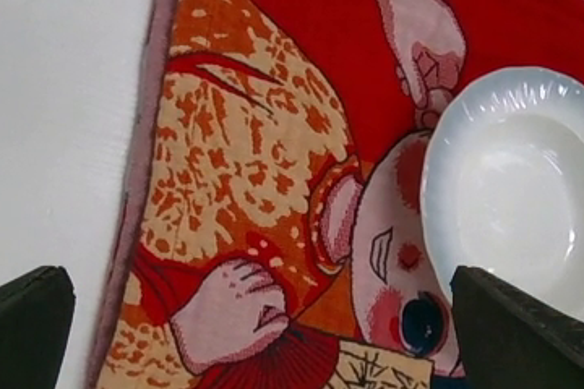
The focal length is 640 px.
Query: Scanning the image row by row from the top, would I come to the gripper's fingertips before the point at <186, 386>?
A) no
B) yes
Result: B
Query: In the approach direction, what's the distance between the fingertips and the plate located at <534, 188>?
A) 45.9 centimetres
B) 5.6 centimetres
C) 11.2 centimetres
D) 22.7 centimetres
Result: D
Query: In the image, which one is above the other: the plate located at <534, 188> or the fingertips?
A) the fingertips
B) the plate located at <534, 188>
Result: B
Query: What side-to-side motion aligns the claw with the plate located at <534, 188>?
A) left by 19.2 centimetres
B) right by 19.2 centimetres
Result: B
